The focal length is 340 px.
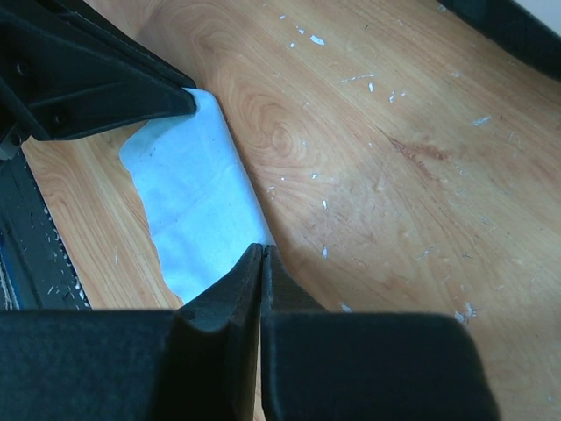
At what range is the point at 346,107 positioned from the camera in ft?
0.500

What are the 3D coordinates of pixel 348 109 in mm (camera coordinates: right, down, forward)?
(31, -44, 152)

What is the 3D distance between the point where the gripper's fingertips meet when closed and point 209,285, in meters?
0.042

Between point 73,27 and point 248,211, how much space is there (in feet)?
0.382

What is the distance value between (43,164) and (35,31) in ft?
0.509

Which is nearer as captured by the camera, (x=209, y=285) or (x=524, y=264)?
(x=524, y=264)

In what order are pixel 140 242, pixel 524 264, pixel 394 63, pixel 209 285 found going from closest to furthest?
pixel 524 264, pixel 394 63, pixel 209 285, pixel 140 242

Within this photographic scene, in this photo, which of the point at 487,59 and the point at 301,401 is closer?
the point at 301,401

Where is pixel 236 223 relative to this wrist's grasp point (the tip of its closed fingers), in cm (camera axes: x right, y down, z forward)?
(-1.4, -1.2, 1.8)

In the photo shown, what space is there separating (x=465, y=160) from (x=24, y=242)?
0.309 meters

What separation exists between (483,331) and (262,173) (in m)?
0.113

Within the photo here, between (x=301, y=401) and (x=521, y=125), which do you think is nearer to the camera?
(x=301, y=401)

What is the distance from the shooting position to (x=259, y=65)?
178 millimetres

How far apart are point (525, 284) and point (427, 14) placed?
0.111 metres

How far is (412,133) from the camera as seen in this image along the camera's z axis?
13.8 centimetres

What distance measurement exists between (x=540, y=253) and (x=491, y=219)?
0.018 metres

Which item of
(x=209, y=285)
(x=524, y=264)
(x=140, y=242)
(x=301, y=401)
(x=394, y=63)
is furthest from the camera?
(x=140, y=242)

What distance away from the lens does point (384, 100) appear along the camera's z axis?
5.69 inches

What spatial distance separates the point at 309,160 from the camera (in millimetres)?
158

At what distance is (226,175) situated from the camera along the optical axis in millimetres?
174

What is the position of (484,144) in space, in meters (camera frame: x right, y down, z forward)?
(0.076, -0.024, 0.125)

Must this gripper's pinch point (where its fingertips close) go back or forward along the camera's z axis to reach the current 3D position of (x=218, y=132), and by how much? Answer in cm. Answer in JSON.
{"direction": "forward", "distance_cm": 3.1}

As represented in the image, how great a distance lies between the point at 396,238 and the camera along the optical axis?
13.7cm

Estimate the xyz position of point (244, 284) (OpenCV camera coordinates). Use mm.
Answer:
(-9, 22, 97)

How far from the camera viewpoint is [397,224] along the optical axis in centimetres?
13.7

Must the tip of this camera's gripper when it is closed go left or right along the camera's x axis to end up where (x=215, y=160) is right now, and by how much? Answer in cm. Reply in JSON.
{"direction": "left", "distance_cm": 2.7}

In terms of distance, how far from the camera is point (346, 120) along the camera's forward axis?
0.498ft
